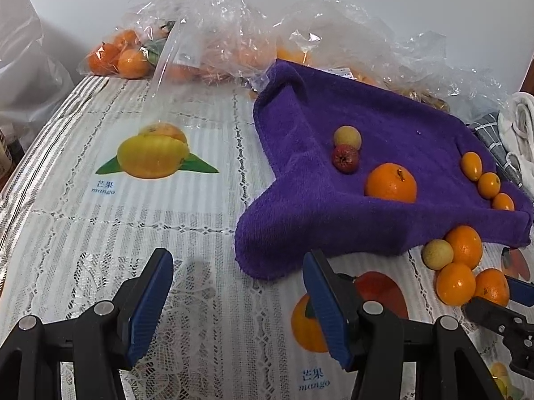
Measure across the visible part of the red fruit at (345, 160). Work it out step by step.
Actual span ≈ 2.3 cm
Opposite edges: (345, 144), (345, 173)
Span in the image = 173 - 144 = 29 px
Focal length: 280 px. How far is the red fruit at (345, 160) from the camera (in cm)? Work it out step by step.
Depth = focal length · actual span / span in the image = 280 · 2.3 / 29 = 22.2 cm
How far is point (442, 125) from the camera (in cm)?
33.0
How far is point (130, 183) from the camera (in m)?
0.177
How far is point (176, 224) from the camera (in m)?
0.161
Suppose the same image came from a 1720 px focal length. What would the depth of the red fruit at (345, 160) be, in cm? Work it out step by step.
Depth = focal length · actual span / span in the image = 1720 · 2.3 / 29 = 136.4 cm
